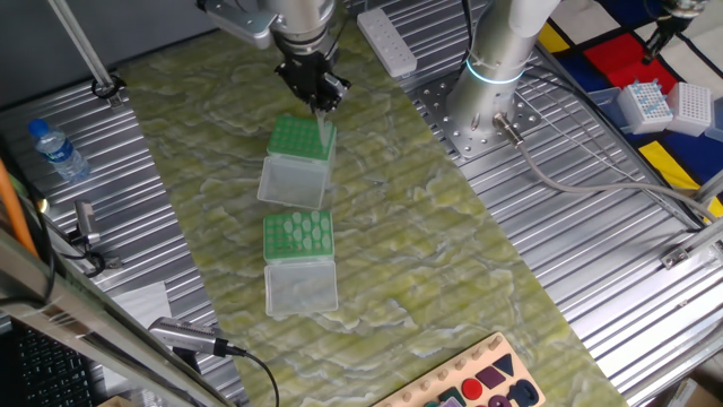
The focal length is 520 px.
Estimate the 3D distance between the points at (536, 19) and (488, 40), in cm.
9.7
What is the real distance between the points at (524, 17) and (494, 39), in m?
0.085
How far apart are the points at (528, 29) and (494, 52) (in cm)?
7.9
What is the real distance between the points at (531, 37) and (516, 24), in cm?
6.7
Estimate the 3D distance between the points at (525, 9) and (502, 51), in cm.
11.7
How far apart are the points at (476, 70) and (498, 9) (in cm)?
15.7
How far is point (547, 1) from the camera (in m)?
0.901
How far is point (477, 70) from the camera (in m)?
1.074
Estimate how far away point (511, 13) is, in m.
0.912
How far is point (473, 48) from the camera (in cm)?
105.1
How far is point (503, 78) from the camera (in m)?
1.066
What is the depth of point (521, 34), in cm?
96.0
